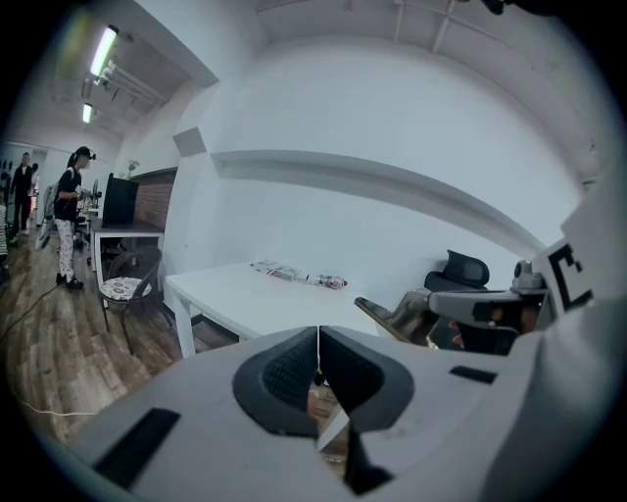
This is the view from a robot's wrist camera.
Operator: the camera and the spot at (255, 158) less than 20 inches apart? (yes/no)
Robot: no
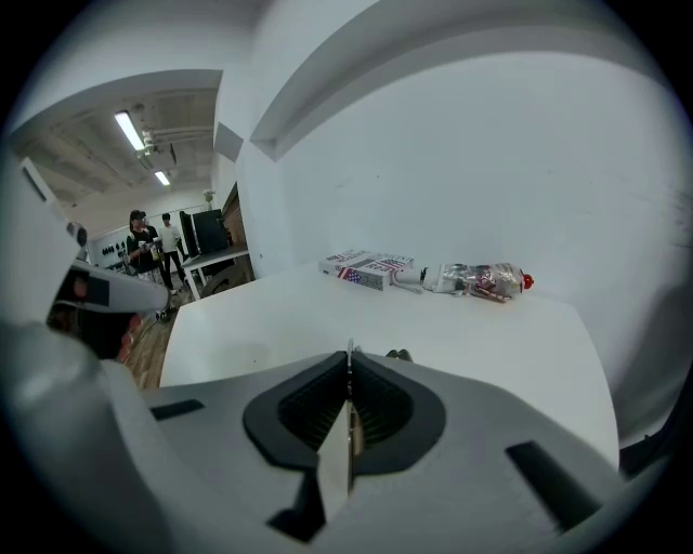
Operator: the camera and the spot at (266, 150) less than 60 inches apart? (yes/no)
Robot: yes
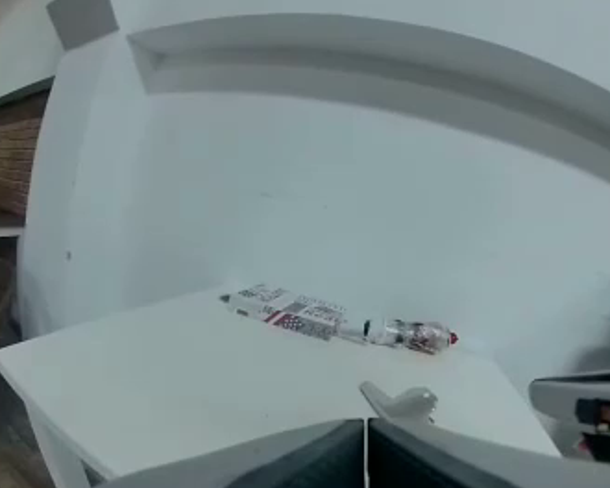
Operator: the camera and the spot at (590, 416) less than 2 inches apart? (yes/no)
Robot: no
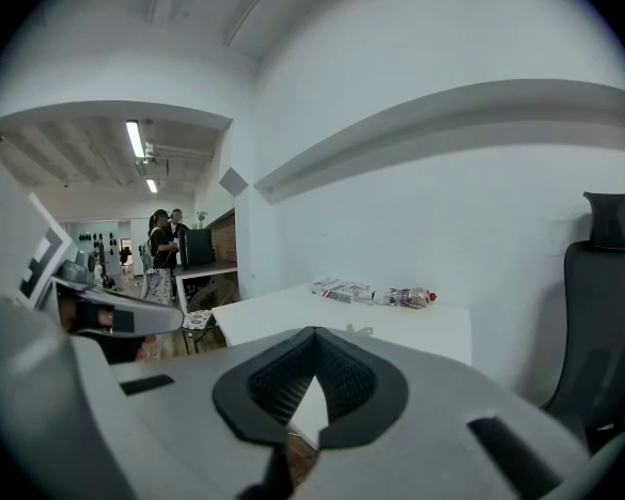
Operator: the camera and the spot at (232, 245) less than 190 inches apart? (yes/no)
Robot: yes
